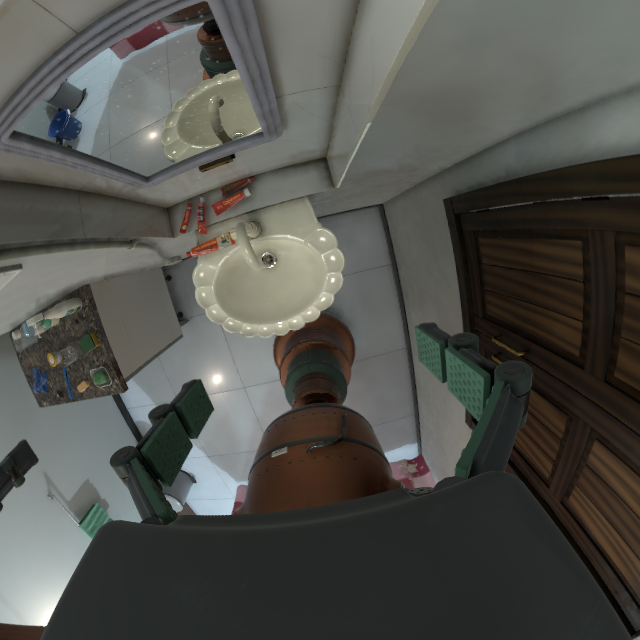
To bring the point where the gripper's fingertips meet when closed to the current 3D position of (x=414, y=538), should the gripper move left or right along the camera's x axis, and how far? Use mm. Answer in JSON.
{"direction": "right", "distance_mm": 21}

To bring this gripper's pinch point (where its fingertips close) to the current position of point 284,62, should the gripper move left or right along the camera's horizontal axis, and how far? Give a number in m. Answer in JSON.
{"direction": "left", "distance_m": 0.043}

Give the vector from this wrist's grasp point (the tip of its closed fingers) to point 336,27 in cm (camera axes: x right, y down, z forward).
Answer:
(2.7, -39.4, 3.7)

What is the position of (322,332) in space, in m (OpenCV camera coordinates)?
(0.014, 0.069, 1.530)

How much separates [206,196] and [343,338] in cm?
112.8

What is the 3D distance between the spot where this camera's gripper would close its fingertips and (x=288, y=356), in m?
1.238

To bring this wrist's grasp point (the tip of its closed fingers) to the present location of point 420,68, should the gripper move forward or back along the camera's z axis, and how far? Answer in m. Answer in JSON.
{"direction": "forward", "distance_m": 0.024}

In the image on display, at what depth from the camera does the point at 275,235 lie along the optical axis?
33.84 inches

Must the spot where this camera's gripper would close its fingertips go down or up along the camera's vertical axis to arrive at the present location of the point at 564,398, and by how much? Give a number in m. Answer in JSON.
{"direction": "down", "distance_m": 0.147}

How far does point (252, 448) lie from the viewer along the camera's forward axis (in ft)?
6.857

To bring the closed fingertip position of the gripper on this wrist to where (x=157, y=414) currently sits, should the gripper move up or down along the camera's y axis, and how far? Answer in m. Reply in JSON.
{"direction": "down", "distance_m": 0.019}

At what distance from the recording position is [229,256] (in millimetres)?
873

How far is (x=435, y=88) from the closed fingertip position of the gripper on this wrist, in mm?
358

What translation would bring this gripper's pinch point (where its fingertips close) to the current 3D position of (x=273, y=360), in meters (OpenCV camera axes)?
(-0.316, 0.249, 1.723)

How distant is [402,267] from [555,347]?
3.822 feet

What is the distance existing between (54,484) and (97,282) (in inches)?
55.70

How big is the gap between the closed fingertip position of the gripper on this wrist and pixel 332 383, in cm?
103.6

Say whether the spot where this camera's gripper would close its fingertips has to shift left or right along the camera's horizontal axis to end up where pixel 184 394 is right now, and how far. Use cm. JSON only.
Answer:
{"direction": "left", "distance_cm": 7.2}

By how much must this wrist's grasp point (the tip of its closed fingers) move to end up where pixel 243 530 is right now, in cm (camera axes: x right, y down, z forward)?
(-0.7, 0.6, -12.8)

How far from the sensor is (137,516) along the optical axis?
1.548m
